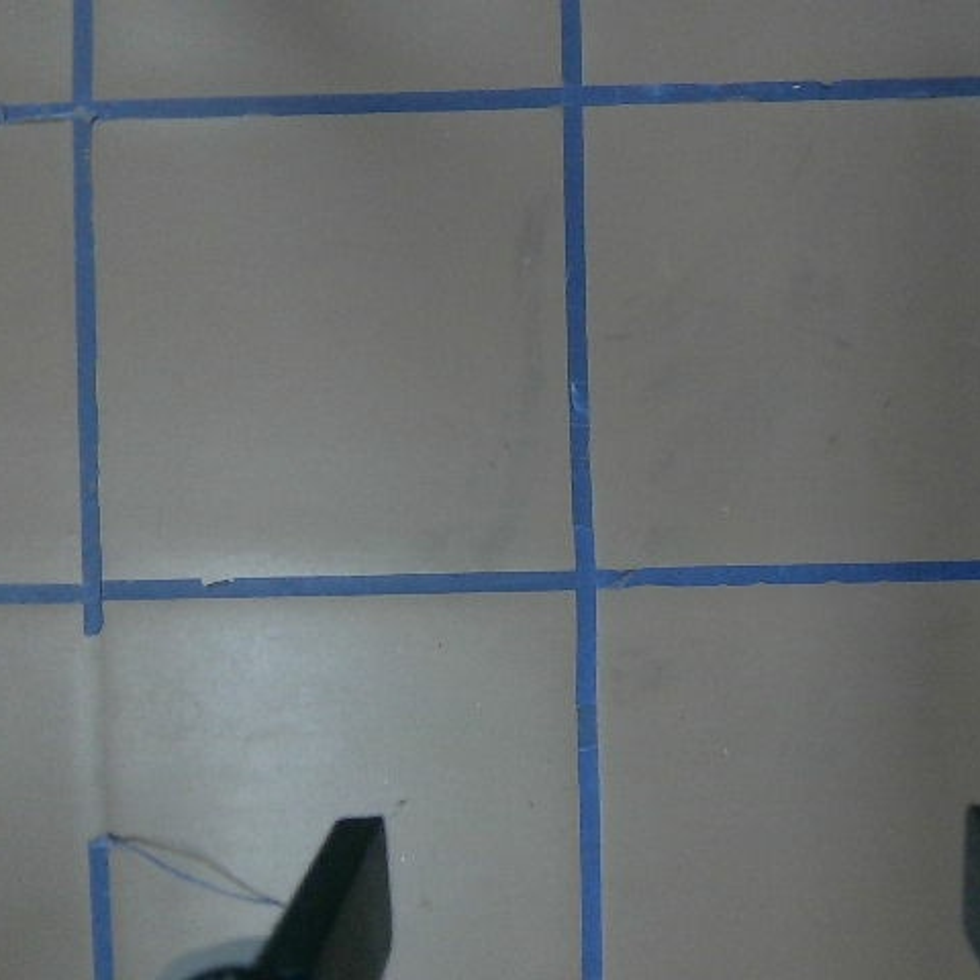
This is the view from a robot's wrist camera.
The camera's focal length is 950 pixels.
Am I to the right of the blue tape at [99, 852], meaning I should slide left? yes
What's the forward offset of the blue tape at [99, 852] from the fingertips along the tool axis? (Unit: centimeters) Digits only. 29.7
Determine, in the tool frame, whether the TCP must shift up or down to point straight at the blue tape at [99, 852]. down
